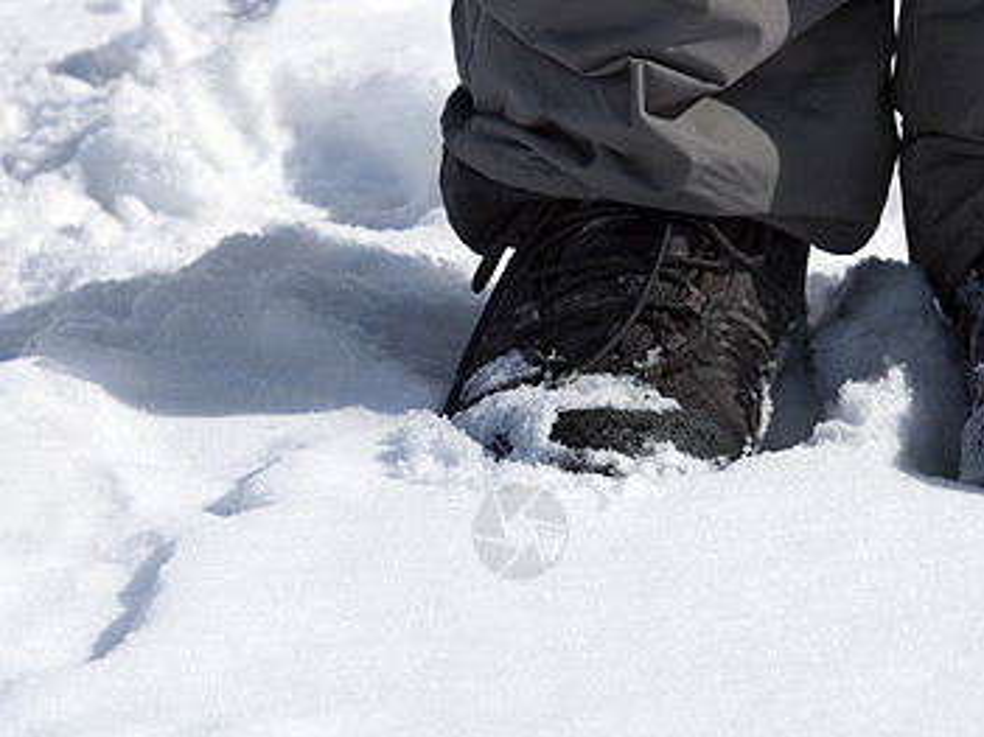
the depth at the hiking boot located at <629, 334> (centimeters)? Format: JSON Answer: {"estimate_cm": 85.9}
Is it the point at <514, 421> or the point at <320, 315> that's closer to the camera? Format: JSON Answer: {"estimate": "point at <514, 421>"}
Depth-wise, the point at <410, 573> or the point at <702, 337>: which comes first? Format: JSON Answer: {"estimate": "point at <410, 573>"}
